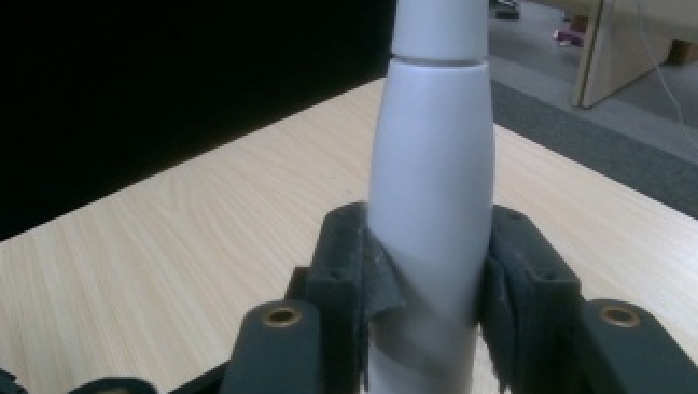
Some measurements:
Q: dist the point at (x=16, y=175) to the point at (x=50, y=160) (metres)?
A: approximately 0.037 meters
Q: how far the point at (x=160, y=336) from the point at (x=391, y=278)
(in metres)
A: approximately 0.350 meters
Q: I want the one farther from the camera, the point at (x=50, y=160) or the point at (x=160, y=336).
A: the point at (x=50, y=160)
